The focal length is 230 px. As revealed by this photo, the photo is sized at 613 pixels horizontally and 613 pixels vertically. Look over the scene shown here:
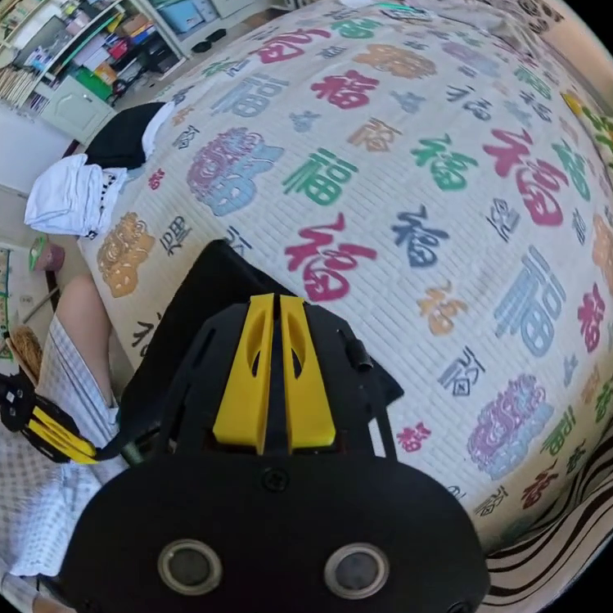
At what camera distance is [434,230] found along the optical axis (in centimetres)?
28.7

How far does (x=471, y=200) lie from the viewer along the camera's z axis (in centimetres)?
27.8

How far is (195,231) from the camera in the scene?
0.353 m

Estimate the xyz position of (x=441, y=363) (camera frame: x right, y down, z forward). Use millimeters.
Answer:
(185, 77, 280)

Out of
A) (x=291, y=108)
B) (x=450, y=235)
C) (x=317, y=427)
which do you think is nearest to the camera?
(x=317, y=427)

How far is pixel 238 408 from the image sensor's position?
0.063 metres

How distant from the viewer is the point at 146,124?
36.0cm

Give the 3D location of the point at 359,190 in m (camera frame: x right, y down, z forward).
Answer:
(0.081, -0.168, 0.307)

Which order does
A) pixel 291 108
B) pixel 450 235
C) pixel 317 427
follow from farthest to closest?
pixel 291 108
pixel 450 235
pixel 317 427

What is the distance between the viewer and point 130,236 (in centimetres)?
38.6

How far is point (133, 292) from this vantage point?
0.372m

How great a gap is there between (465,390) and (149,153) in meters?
0.772

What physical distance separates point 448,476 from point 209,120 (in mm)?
791

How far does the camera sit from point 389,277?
29.6 cm

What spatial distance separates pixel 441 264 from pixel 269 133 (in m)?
0.357

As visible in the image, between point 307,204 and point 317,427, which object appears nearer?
point 317,427

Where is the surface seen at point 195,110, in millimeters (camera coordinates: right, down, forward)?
(-242, -454, 371)

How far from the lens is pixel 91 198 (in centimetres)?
34.8

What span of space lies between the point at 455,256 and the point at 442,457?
291 millimetres

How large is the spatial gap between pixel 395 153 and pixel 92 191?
2.114 feet

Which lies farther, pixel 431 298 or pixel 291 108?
pixel 291 108

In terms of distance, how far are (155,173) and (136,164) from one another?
97 mm
